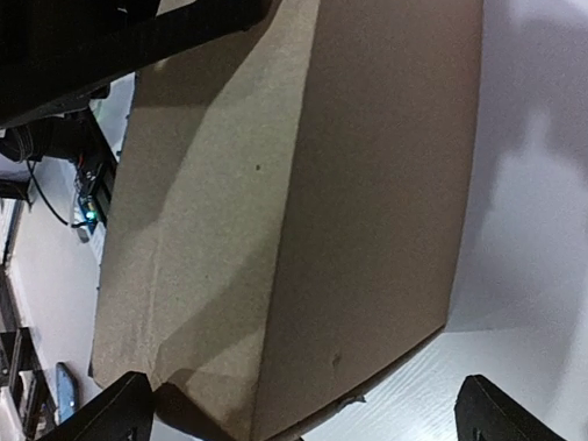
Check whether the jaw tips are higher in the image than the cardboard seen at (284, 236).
no
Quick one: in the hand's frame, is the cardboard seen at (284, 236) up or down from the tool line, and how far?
up: 4.3 cm
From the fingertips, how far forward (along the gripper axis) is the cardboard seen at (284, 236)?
1.1 cm
